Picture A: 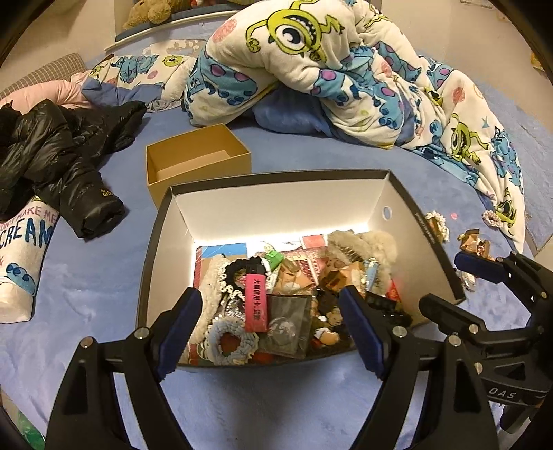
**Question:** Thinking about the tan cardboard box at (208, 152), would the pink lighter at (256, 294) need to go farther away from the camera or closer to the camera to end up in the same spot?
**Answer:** Farther

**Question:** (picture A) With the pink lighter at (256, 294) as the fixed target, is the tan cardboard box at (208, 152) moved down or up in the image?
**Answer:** Down

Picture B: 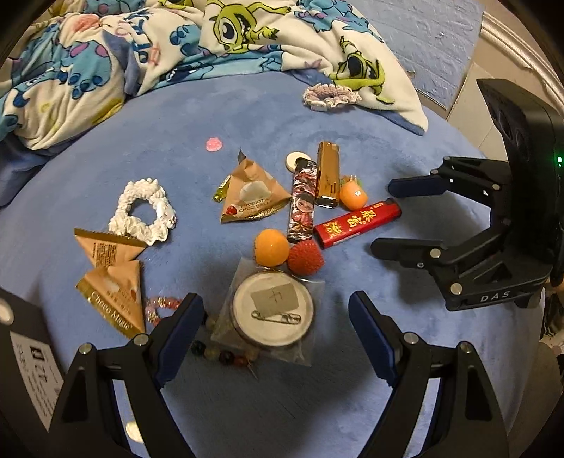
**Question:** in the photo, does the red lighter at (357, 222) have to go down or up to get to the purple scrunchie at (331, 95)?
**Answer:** Up

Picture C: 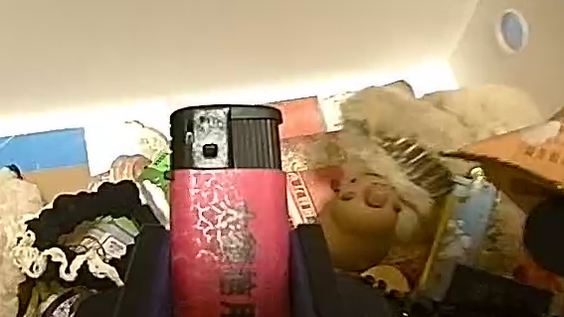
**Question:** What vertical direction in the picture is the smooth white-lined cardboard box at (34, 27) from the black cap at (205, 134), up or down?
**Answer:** Up

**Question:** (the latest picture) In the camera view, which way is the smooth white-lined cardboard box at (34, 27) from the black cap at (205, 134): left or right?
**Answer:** Left

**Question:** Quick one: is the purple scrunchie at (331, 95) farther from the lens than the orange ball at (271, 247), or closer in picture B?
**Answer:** Farther

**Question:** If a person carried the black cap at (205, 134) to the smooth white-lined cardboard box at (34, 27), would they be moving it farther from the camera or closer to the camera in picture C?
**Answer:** Farther

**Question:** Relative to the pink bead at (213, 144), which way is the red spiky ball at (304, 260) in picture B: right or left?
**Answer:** Right

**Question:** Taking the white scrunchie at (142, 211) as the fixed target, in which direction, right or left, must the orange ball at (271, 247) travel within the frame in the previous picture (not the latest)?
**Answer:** Left

